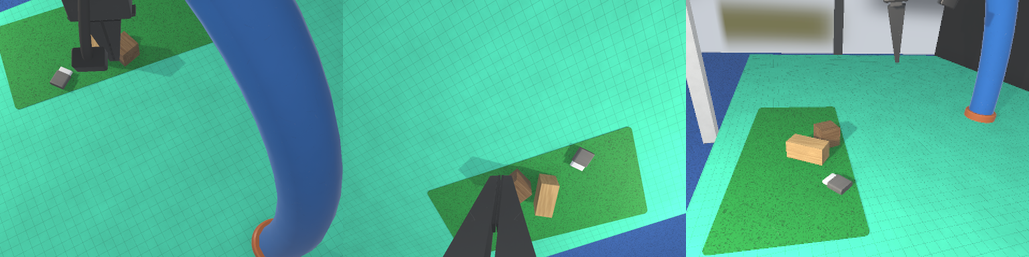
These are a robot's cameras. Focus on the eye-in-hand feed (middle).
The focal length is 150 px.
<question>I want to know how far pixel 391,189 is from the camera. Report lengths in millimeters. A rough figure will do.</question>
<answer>360mm</answer>
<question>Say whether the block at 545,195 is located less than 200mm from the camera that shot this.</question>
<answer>no</answer>
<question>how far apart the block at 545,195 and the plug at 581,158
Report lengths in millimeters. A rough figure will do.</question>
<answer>106mm</answer>
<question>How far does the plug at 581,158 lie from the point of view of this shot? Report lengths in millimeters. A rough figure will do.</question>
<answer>306mm</answer>
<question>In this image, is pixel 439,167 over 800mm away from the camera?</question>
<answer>no</answer>
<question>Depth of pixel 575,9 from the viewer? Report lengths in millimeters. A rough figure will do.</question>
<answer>251mm</answer>
